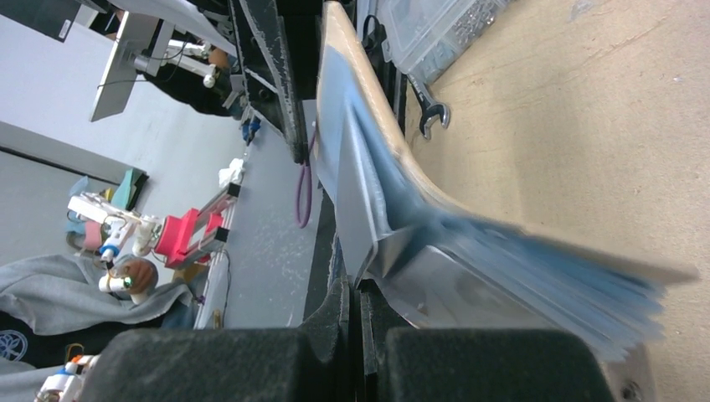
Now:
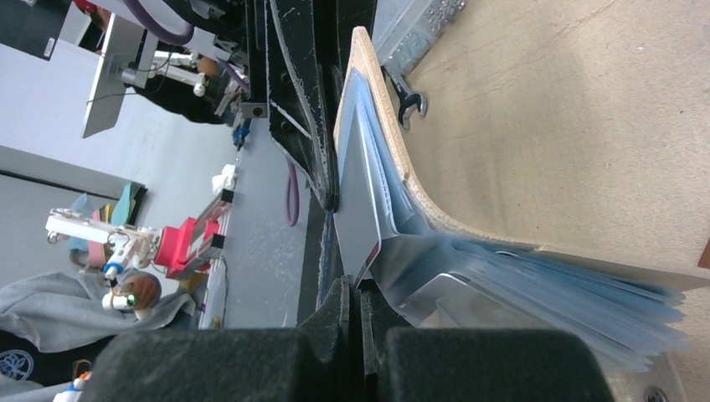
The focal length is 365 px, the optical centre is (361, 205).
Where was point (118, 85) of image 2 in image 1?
[130, 71]
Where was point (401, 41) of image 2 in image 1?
[427, 51]
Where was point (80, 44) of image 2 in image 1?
[91, 27]
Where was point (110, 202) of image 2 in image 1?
[111, 186]
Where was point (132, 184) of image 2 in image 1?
[134, 170]
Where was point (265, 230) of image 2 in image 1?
[273, 228]
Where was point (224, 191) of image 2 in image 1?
[231, 185]
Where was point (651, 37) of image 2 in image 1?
[688, 69]
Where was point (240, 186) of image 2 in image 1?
[247, 181]
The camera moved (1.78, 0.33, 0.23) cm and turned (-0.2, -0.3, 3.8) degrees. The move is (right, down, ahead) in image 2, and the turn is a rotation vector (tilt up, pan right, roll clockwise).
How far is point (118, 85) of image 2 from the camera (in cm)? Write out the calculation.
In image 1: (130, 71)
Lens distortion: small
With the camera's turn undone = (130, 71) rotated by (0.2, 0.3, -3.8) degrees = (124, 86)
Shift in x = 124 − 118 = 6 px, too small to triangulate
Depth by eye ≈ 115.9 cm
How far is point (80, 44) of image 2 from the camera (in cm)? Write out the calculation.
In image 1: (91, 27)
Lens distortion: small
With the camera's turn undone = (91, 27) rotated by (0.2, 0.3, -3.8) degrees = (82, 44)
Shift in x = 82 − 80 = 2 px, too small to triangulate
Depth by eye ≈ 289.0 cm
